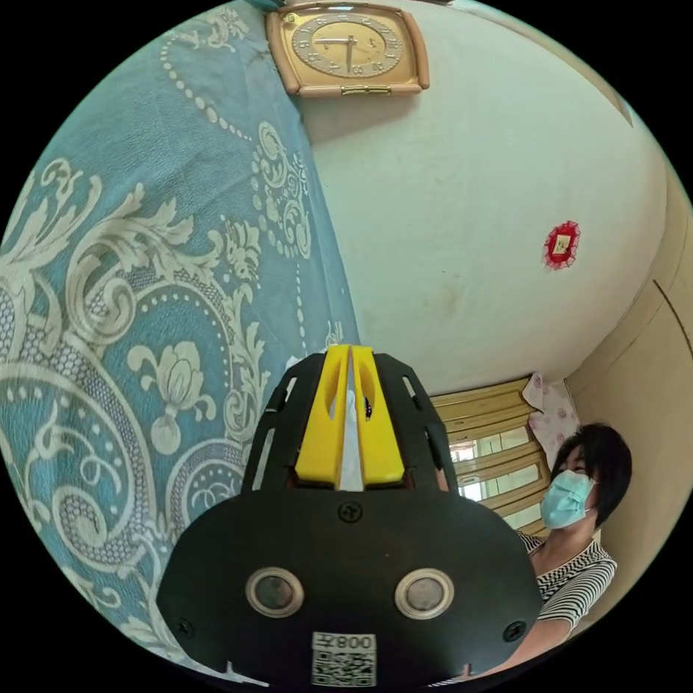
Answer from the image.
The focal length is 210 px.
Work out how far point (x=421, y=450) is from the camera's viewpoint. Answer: 6cm
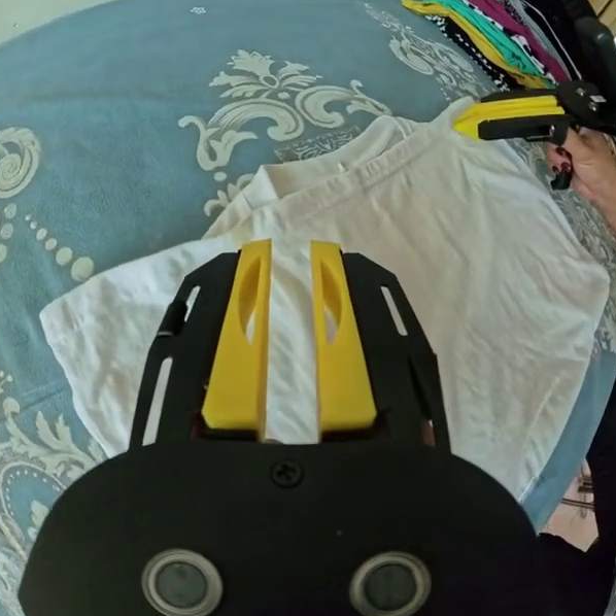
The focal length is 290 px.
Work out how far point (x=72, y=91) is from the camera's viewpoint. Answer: 17cm
